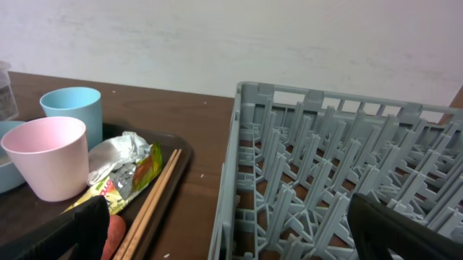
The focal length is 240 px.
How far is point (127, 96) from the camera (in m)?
0.560
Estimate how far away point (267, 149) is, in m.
0.372
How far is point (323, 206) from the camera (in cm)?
30.5
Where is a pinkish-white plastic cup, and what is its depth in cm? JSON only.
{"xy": [44, 140], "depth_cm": 28.7}
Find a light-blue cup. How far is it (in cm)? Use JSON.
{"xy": [73, 102], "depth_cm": 35.9}
